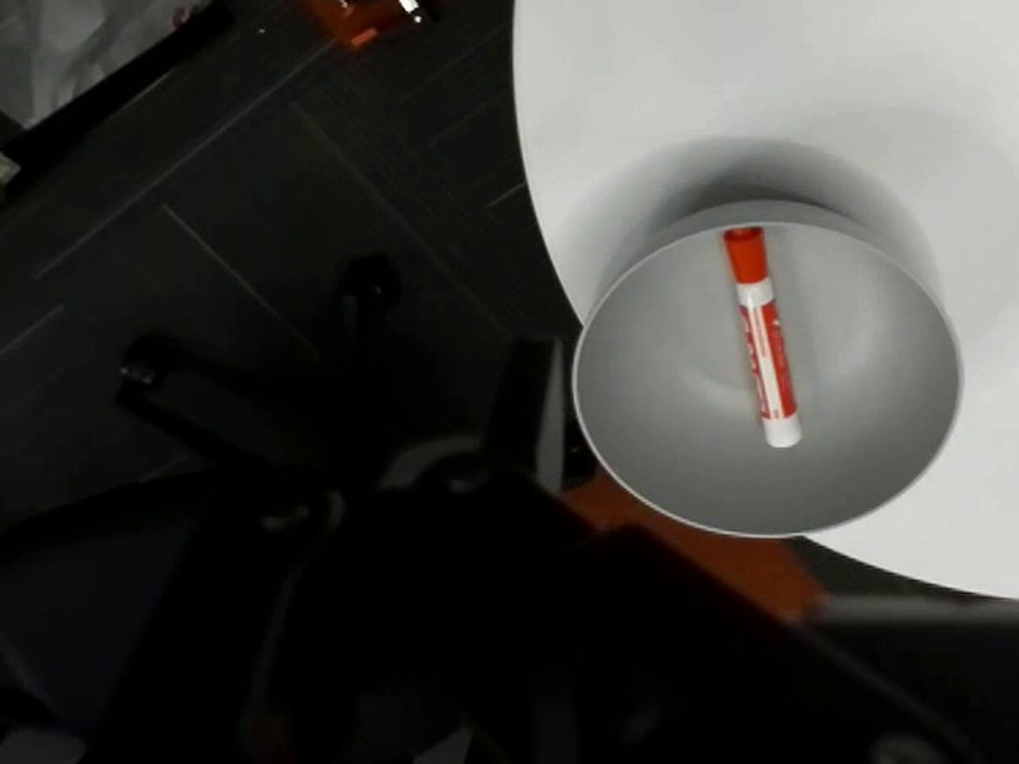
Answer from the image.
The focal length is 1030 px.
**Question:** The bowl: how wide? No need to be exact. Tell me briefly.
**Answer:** The width of the bowl is 0.17 meters.

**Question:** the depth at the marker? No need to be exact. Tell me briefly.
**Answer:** In camera coordinates, the marker has a depth of 0.50 meters.

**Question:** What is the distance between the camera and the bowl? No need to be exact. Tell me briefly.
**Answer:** The camera is separated from the bowl by 0.51 meters.

